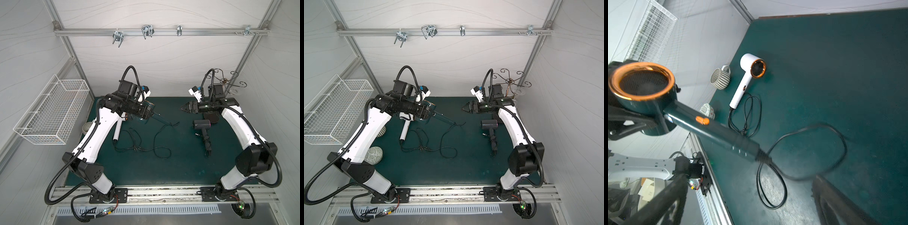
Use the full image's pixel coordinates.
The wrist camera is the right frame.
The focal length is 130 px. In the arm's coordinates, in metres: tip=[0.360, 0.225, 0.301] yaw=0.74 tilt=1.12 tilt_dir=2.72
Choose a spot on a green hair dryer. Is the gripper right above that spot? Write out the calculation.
Green hair dryer: at (712, 128)
Spot straight below the gripper: (828, 184)
Error right in the image ≈ -0.089 m
Error up in the image ≈ 0.067 m
Image right, in the arm's axes = (cos(yaw), sin(yaw)) = (cos(0.74), sin(0.74)) = (0.738, 0.674)
Image up, in the arm's axes = (-sin(yaw), cos(yaw)) = (-0.674, 0.738)
Move = error right · image right + error up · image up = -0.089 · (0.738, 0.674) + 0.067 · (-0.674, 0.738) = (-0.111, -0.011) m
New position = tip + move = (0.360, 0.225) + (-0.111, -0.011) = (0.249, 0.214) m
Distance to move = √((-0.111)² + (-0.011)²) = 0.112 m
Lined up (within 0.02 m)? 0.112 ≥ 0.02, so no
